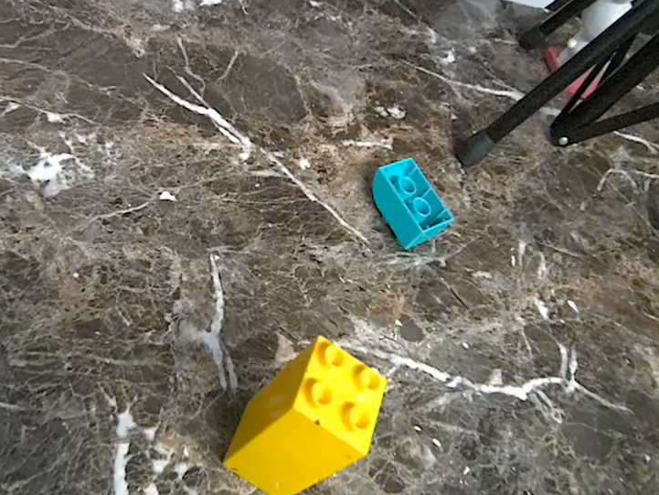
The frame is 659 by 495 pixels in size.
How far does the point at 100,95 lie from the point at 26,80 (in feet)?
0.14

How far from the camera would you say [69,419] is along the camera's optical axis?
0.25 meters

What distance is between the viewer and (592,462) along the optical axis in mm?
389

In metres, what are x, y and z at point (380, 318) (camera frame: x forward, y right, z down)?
(0.365, 0.026, 0.038)

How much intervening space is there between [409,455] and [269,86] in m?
0.24

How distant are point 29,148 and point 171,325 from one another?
4.59 inches

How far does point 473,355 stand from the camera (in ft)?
1.26

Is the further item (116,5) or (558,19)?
(558,19)

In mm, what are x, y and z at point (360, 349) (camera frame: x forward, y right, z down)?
(346, 14, 52)

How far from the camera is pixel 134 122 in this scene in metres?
0.35

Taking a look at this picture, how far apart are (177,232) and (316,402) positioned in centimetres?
14.1

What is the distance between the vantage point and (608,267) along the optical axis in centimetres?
50.0

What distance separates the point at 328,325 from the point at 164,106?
15.8 centimetres

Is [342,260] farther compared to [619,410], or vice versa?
[619,410]

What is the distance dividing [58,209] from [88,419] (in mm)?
102

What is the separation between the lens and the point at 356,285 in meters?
0.37

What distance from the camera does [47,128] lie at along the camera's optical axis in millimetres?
317

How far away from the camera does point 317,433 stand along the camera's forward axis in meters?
0.23

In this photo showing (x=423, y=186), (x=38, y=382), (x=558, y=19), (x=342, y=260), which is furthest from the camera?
(x=558, y=19)

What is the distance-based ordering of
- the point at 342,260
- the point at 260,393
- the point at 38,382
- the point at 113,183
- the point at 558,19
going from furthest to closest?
the point at 558,19 > the point at 342,260 > the point at 113,183 > the point at 260,393 > the point at 38,382

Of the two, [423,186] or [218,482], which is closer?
[218,482]

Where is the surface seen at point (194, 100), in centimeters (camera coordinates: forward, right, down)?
(37.9, -8.8, -8.8)

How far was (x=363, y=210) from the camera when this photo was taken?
1.321 feet
